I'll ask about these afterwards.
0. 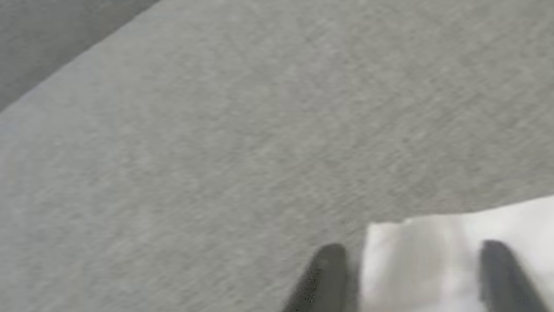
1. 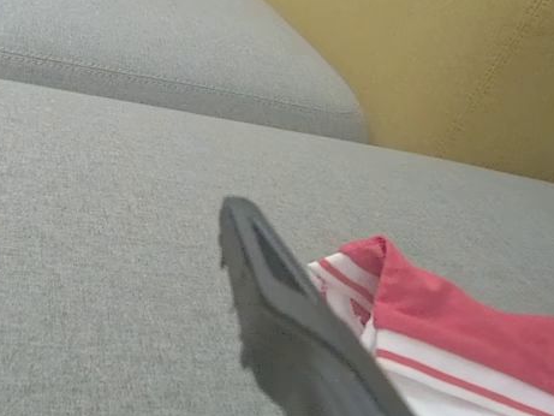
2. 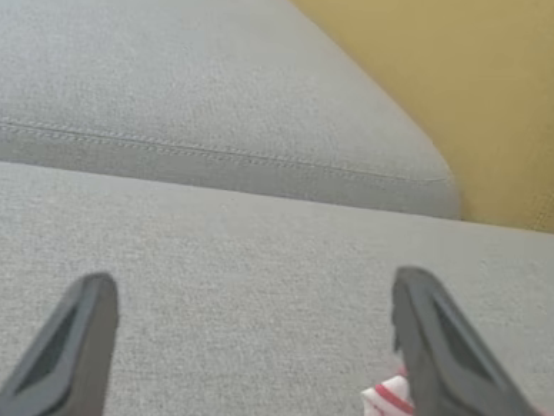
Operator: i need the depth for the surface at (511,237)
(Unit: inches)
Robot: Roughly 20.7 inches.
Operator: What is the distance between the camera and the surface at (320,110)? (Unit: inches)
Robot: Roughly 27.3 inches.
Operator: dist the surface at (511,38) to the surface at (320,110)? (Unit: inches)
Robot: Roughly 9.0 inches.
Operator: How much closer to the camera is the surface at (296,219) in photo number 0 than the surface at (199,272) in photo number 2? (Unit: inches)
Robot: 9.0 inches.
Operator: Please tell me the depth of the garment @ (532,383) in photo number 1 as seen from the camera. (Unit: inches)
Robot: Roughly 11.7 inches.
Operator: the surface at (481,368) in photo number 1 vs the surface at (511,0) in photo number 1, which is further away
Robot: The surface at (511,0) in photo number 1.
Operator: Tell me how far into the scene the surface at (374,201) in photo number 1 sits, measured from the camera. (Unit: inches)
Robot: Roughly 17.1 inches.
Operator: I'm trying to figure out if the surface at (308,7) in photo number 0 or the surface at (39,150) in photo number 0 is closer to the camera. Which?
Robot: The surface at (308,7) in photo number 0.
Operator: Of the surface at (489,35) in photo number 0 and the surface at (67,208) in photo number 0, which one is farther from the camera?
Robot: The surface at (67,208) in photo number 0.
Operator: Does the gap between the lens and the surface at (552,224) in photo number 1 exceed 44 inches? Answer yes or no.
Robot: No.
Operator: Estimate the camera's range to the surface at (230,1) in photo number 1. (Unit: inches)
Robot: Roughly 32.7 inches.
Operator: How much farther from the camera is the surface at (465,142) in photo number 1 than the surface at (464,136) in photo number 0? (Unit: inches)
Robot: 25.6 inches.
